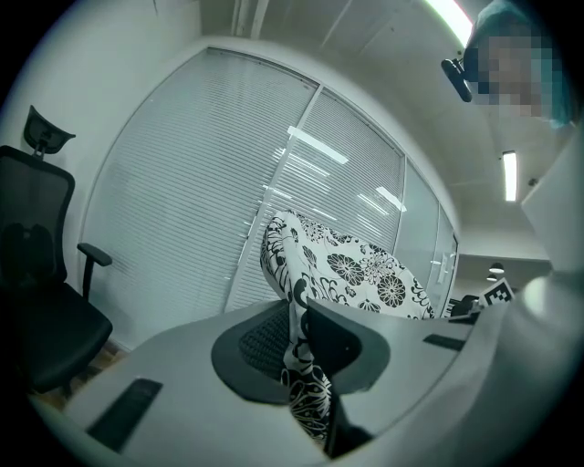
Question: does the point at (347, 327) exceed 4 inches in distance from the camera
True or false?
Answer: false

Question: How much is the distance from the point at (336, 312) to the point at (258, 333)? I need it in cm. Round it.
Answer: 4 centimeters

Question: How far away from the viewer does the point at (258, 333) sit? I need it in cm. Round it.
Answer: 5 centimeters

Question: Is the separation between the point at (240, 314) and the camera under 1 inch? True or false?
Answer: false

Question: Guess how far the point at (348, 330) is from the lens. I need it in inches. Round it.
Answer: 2 inches

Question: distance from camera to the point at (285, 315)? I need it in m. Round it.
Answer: 0.07 meters

